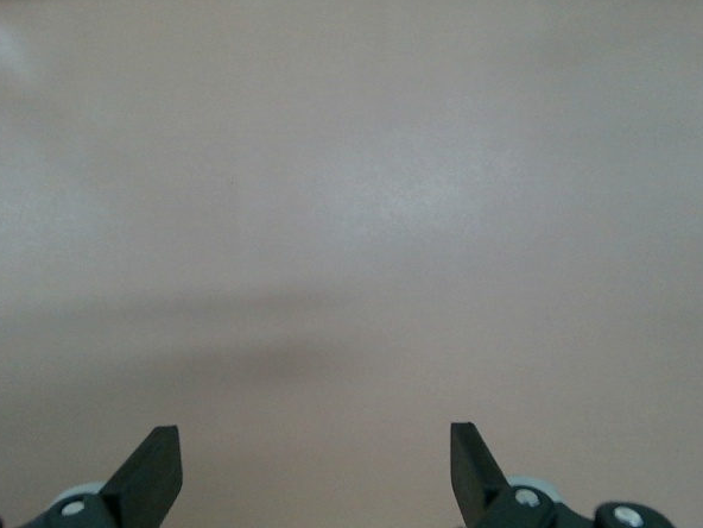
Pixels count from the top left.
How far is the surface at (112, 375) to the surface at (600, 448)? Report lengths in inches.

27.7in

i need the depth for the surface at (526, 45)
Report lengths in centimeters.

62.4cm

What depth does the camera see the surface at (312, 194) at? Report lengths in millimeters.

632mm

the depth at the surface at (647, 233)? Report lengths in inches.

25.3in

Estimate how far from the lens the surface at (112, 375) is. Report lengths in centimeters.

64.2cm

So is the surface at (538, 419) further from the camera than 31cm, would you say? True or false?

True

